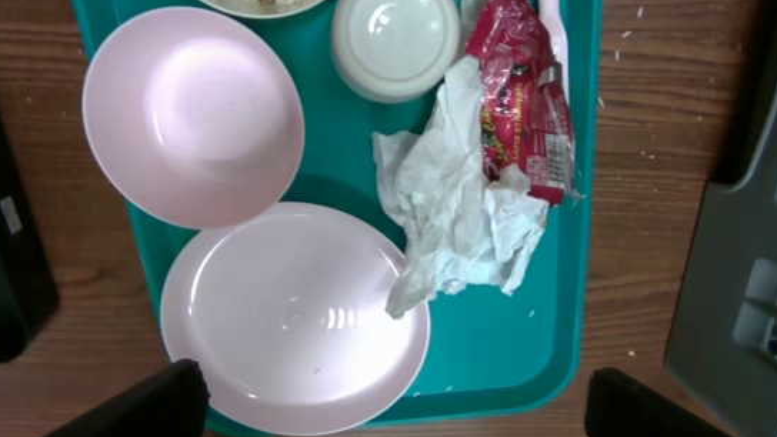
**Question:** Which horizontal direction does the plate at 280,279 take toward the white napkin at 472,220 in this image, right or left?
**Answer:** right

**Question:** As seen in the frame, on which horizontal side of the fingertips is the small red wrapper?
**Answer:** right

**Question:** Left or right: which way does the small white bowl at 394,36 travel to reach the small red wrapper in this shot?
**Answer:** right

**Question:** To reach where the plate at 280,279 sits, must the small white bowl at 394,36 move closer to the camera or farther from the camera?
**Answer:** farther

**Question:** Take the plate at 280,279 as the reference point: in the frame, is the small white bowl at 394,36 up or down from it?
**Answer:** up

**Question:** Tell me whether the white napkin at 472,220 needs to go down or up in the image to reach the small white bowl at 394,36.
**Answer:** up

